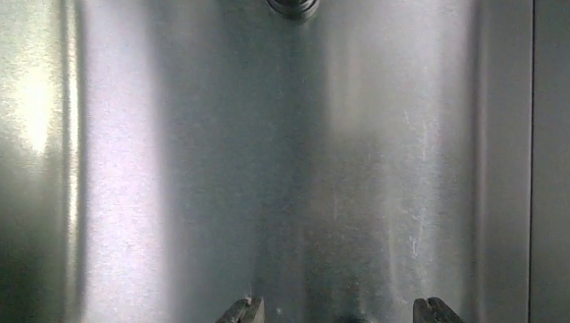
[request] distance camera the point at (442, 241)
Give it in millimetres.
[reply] 134 mm
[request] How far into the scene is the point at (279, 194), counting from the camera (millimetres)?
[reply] 142 mm
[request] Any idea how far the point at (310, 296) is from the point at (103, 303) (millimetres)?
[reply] 69 mm
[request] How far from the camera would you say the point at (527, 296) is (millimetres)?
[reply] 128 mm
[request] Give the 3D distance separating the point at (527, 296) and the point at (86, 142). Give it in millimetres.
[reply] 152 mm
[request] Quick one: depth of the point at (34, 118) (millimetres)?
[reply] 145 mm
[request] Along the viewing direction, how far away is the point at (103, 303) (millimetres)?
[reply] 146 mm
